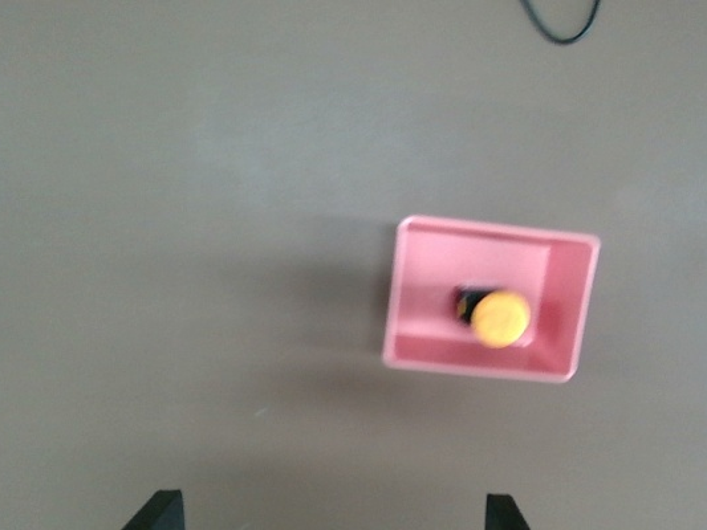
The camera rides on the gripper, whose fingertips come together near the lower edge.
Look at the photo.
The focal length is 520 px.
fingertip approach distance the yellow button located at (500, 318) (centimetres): 21
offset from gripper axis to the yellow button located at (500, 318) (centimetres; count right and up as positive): [10, 4]
